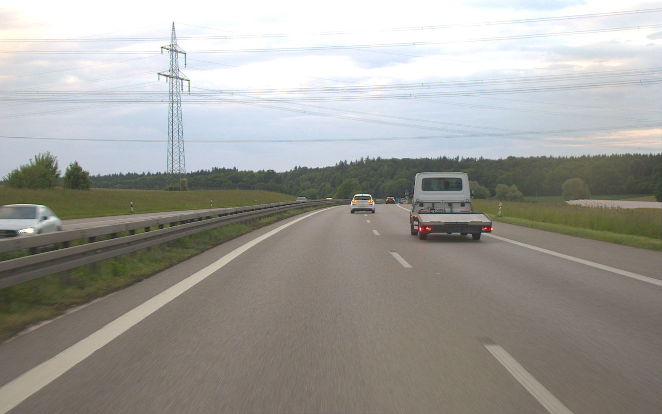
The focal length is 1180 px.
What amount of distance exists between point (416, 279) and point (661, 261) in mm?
8047

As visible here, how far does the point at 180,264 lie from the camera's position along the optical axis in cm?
2399

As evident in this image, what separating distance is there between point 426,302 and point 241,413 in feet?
27.8

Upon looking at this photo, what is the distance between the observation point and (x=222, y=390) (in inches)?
357

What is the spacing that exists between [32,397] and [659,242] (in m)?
27.8

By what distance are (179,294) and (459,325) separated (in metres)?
5.16

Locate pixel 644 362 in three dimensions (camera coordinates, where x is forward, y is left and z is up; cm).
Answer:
(1075, -287, -144)

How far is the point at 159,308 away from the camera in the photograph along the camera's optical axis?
1531 cm

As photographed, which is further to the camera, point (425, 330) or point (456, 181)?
point (456, 181)

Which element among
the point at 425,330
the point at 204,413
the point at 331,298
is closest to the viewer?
the point at 204,413

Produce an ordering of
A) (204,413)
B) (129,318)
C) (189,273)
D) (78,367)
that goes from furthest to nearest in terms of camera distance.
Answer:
1. (189,273)
2. (129,318)
3. (78,367)
4. (204,413)

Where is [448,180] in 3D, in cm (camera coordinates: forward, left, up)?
(3907, -395, 72)

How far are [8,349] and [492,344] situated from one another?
479 cm

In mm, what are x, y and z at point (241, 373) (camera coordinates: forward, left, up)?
(9983, 740, -1432)

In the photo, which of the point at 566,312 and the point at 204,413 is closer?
the point at 204,413

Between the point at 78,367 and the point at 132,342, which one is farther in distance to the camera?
the point at 132,342

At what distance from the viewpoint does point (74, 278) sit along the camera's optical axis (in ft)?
58.7

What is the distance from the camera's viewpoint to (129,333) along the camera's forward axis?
12.7 metres

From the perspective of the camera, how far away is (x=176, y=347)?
11.7 metres

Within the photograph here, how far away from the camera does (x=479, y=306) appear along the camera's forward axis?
1572 centimetres

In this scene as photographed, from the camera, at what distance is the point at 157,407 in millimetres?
8389

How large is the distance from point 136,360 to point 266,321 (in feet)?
10.8

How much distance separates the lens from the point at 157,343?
38.9 feet
